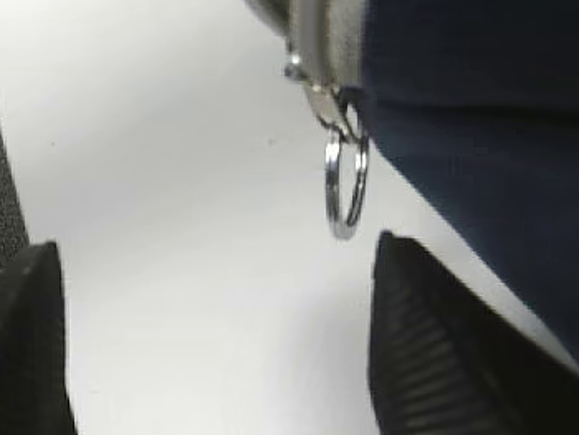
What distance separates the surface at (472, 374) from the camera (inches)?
3.4 inches
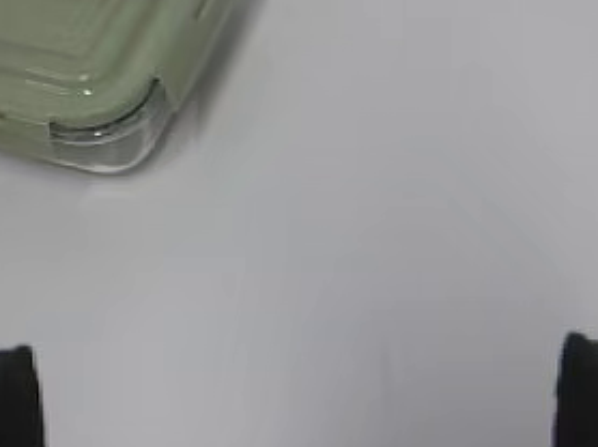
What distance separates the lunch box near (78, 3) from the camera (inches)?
15.6 inches
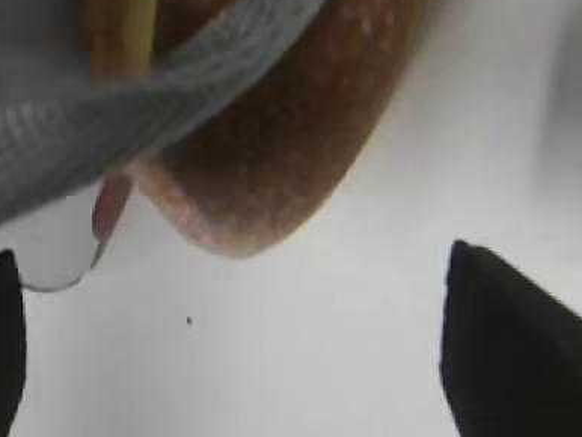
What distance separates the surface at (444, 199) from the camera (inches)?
7.1 inches
